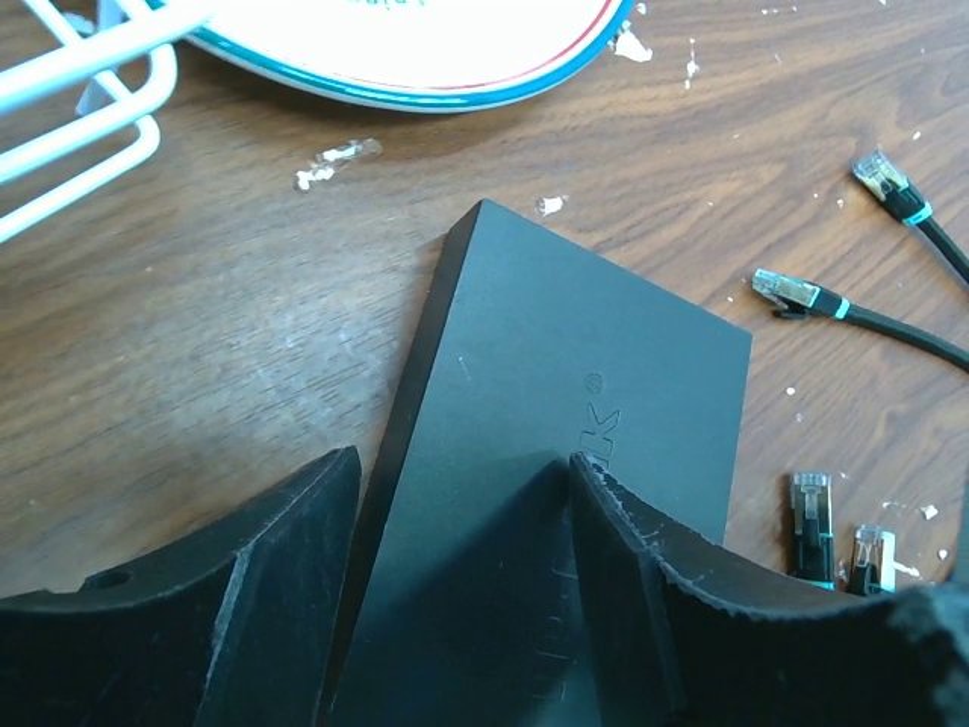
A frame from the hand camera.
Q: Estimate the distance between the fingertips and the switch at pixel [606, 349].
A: 51 mm
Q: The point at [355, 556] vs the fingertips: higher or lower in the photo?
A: lower
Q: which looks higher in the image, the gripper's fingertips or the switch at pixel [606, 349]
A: the switch at pixel [606, 349]
